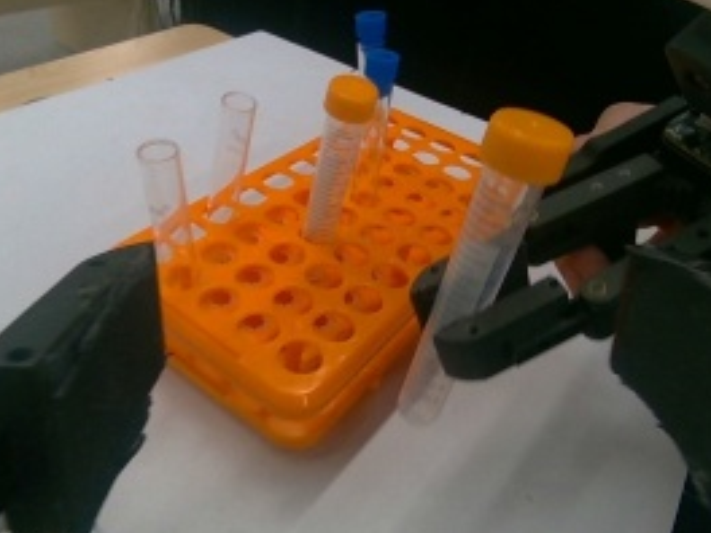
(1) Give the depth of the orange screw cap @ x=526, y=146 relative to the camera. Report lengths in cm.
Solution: 14.0 cm.
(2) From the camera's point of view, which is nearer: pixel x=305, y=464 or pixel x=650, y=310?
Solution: Pixel x=650, y=310.
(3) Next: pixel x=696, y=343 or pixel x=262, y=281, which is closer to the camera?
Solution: Pixel x=696, y=343.
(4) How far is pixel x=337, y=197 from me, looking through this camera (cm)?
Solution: 26.9 cm.
